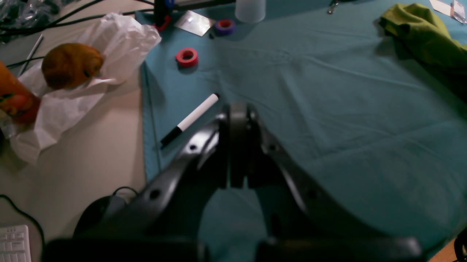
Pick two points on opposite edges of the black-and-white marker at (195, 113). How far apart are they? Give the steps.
True size ≈ 14.3 cm
Endpoints: (162, 145), (217, 94)
Apparent size = √((217 - 162)² + (145 - 94)²) = 75 px
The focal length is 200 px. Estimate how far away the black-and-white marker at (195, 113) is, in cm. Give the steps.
Distance = focal length · true size / apparent size = 200 · 14.3 / 75 = 38.1 cm
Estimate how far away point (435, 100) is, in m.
0.391
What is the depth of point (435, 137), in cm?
35.3
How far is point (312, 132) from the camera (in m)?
0.362
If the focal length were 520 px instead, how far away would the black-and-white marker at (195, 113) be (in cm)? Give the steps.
Distance = focal length · true size / apparent size = 520 · 14.3 / 75 = 99.1 cm
